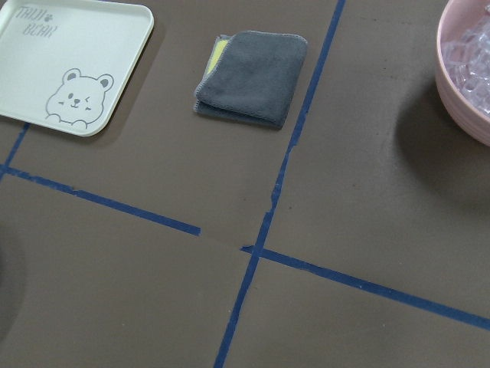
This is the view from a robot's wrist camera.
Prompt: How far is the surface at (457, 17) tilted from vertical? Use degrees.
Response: ~24°.

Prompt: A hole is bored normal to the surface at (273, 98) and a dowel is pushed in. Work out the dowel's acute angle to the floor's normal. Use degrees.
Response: ~5°.

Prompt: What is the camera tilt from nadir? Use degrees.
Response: ~22°.

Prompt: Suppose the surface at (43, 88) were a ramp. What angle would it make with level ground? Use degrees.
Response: ~0°.

